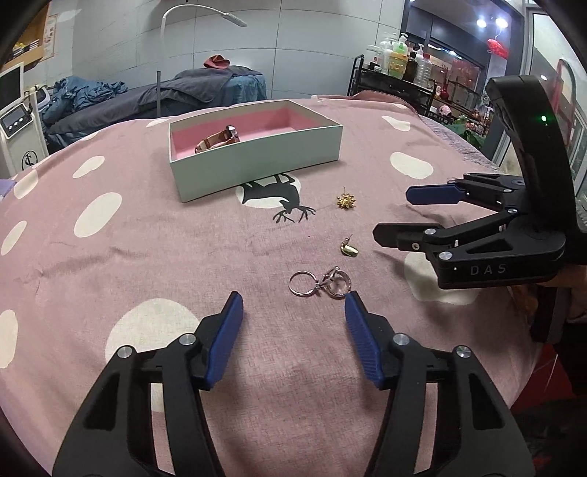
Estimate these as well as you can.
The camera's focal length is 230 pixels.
Seen from the camera, the surface at x=424, y=155 lies at a depth of twelve inches.
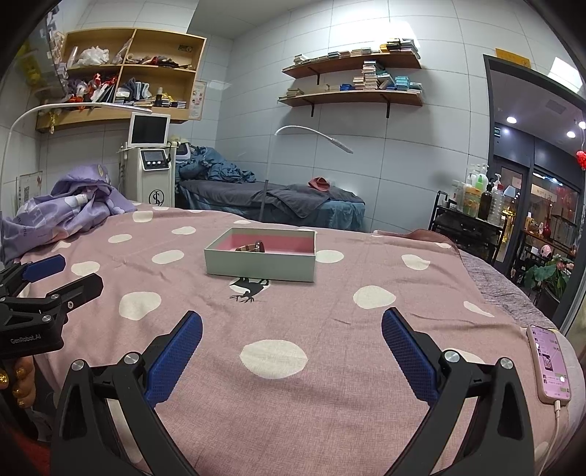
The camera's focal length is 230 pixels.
Seen from the camera, the surface at x=346, y=432 lies at a depth of five inches.
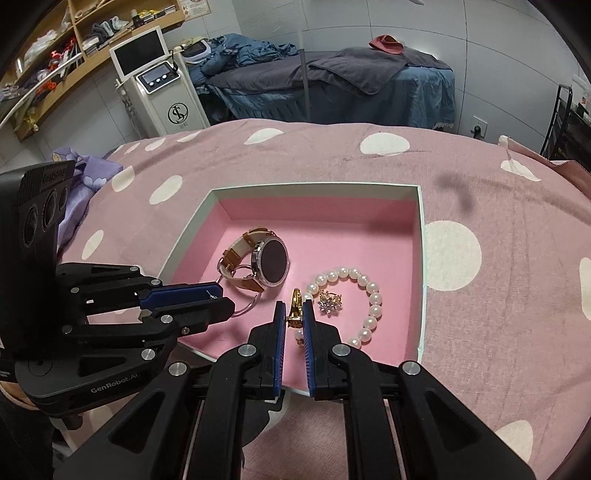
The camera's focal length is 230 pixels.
Seen from the camera, the surface at x=334, y=367 lies at a depth of three inches.
